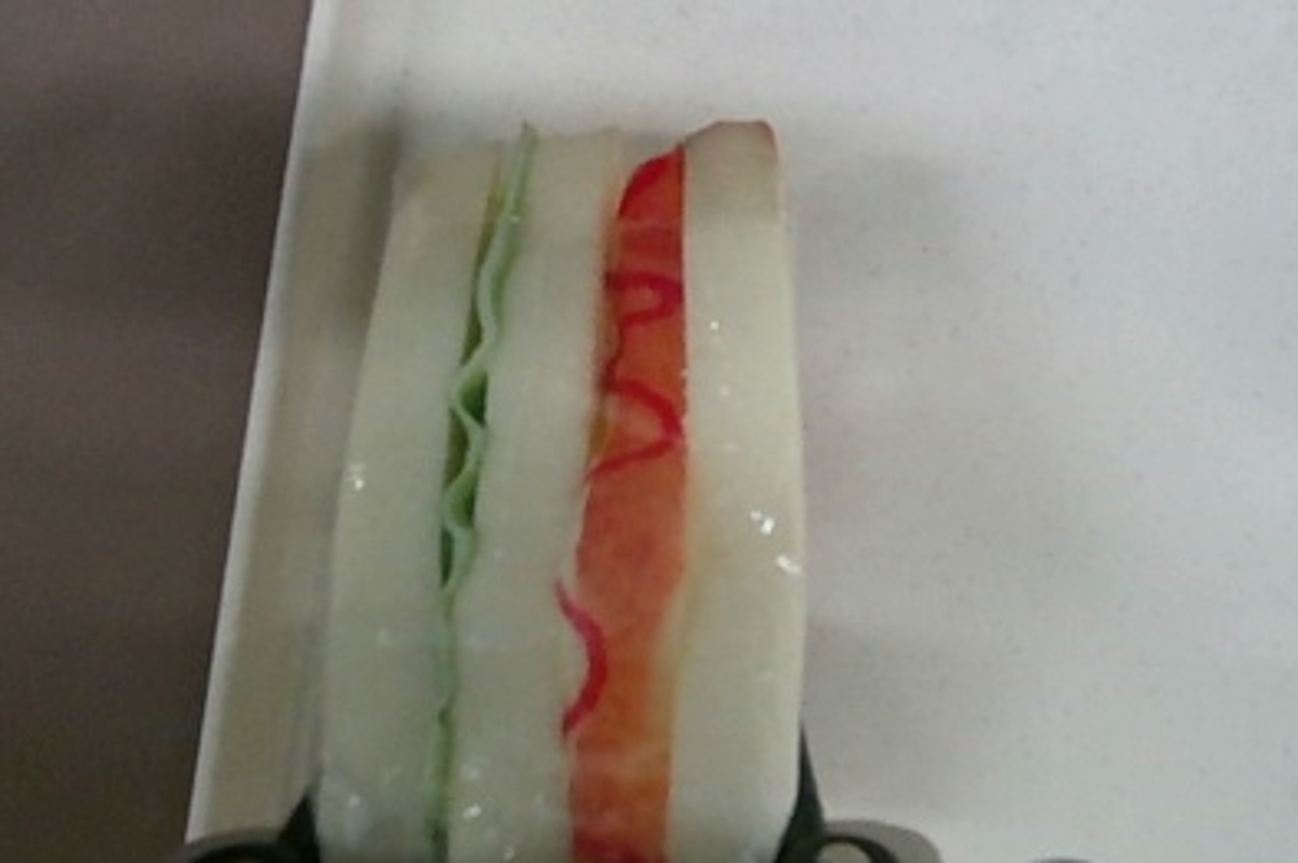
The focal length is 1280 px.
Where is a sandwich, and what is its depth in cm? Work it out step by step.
Pixel: (564, 535)
Opposite edges: (331, 574), (802, 574)
Span in the image = 802 - 331 = 471 px
Actual span: about 4.5 cm
Depth = focal length * actual span / span in the image = 1280 * 4.5 / 471 = 12.2 cm
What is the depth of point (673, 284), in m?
0.133
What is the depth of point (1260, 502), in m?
0.191
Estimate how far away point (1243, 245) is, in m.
0.185
